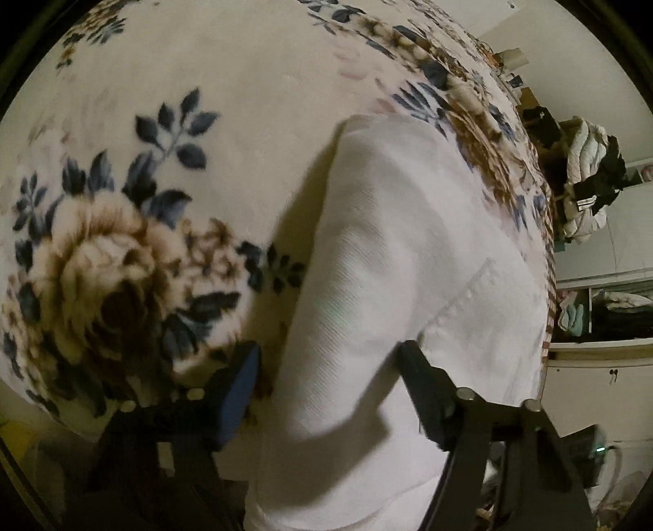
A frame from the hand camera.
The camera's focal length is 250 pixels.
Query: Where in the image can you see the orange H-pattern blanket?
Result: No orange H-pattern blanket in view, so I can't say.
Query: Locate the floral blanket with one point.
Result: (171,122)
